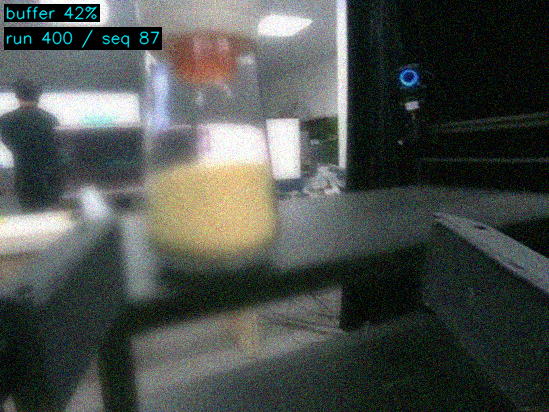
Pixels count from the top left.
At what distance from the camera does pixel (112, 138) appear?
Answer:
1.59m
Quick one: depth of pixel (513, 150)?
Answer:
1.05m
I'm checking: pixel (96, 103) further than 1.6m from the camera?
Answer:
Yes
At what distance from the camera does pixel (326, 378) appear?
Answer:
0.33m
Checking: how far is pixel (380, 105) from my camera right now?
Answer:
1.24m
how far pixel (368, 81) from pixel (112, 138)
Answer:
1.08m
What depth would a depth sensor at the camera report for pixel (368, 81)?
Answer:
1.27m
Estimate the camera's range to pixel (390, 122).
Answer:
1.23m
